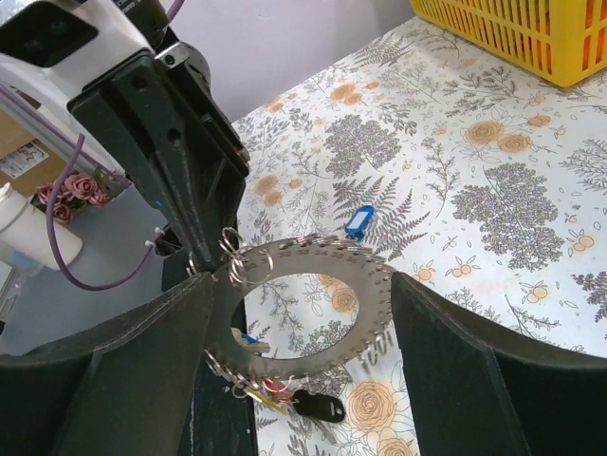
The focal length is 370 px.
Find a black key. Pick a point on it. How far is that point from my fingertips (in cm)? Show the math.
Where the fingertips would meet: at (300, 280), depth ≈ 14.9 cm
Black key: at (323, 408), depth ≈ 31.5 cm
Forward = object depth - fingertip depth = 31.5 - 14.9 = 16.6 cm
Right of the fingertips ≈ 1.8 cm
Down from the fingertips ≈ 13.0 cm
Total distance = √(forward² + right² + down²) = √(16.6² + 1.8² + 13.0²) = 21.2 cm
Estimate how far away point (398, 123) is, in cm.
51.3
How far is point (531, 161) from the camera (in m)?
0.376
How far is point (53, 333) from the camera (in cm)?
59.1
